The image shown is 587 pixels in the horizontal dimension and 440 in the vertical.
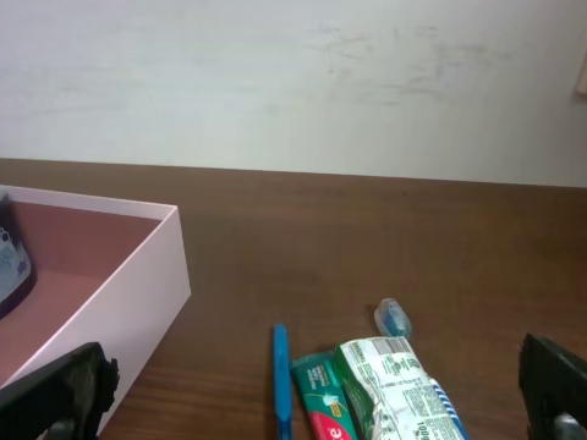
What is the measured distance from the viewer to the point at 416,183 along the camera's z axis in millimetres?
597

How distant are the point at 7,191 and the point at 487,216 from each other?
0.53 m

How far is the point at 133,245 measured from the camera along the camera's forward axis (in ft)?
1.16

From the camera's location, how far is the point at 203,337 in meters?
0.32

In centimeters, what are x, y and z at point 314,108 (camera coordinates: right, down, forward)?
(3.1, -16.2, 57.3)

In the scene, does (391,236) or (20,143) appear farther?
(20,143)

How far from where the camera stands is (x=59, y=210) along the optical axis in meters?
0.34

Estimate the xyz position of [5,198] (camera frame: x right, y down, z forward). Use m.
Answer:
(-0.244, -0.018, 0.337)

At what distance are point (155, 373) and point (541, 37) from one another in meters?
0.58

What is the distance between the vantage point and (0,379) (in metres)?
0.29

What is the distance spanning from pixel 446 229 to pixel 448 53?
23.5cm

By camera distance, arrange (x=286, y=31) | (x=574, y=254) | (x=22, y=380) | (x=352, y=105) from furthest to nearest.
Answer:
(x=352, y=105) → (x=286, y=31) → (x=574, y=254) → (x=22, y=380)

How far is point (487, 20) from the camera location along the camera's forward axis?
0.49 metres

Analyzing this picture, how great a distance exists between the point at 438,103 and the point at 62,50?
0.54m

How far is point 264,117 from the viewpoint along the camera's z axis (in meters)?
0.59

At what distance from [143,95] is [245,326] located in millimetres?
414

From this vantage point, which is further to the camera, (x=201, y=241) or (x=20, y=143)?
(x=20, y=143)

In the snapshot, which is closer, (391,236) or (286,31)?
(391,236)

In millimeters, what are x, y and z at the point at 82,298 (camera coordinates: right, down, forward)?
(-192, 72, 363)

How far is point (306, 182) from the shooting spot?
0.59 meters

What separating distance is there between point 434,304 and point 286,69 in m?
0.37

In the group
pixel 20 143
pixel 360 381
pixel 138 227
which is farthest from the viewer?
pixel 20 143

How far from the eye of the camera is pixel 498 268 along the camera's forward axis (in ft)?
1.36
